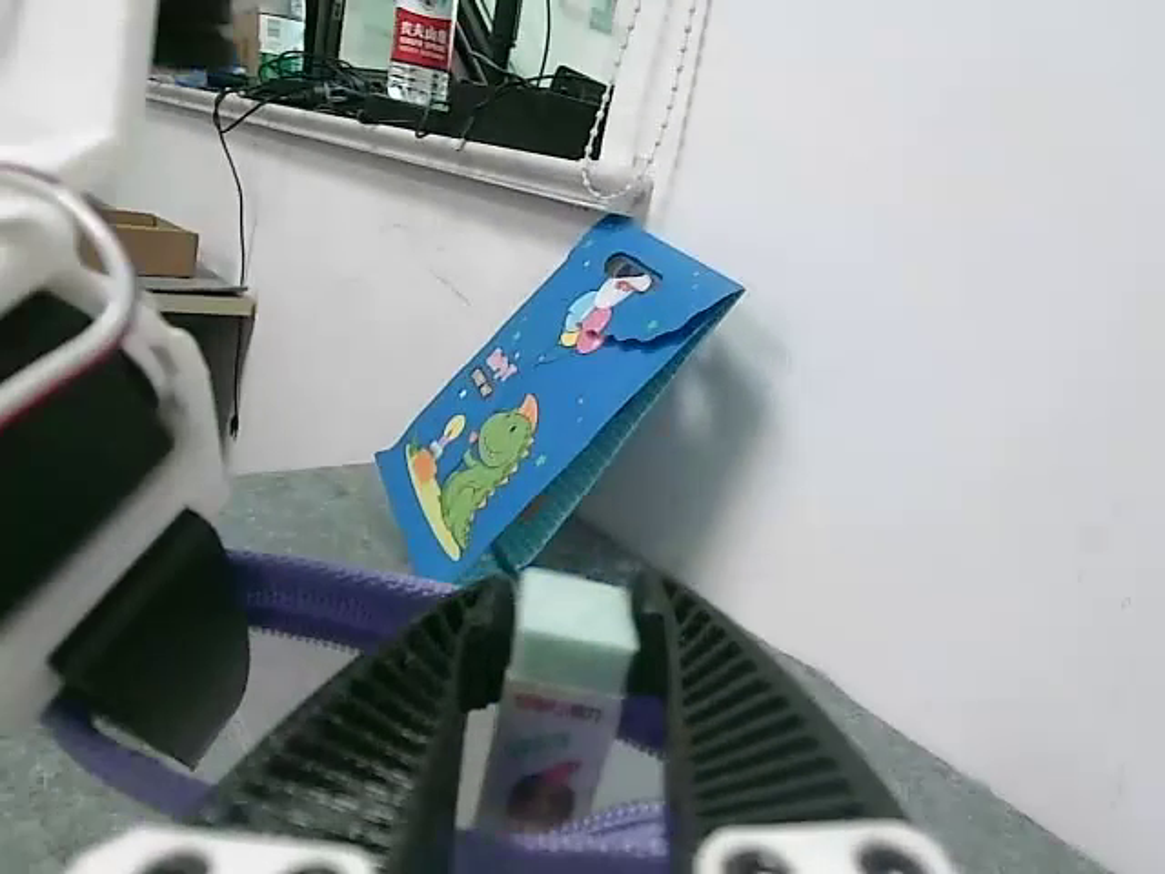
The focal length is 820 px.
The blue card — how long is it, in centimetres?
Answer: 25.4
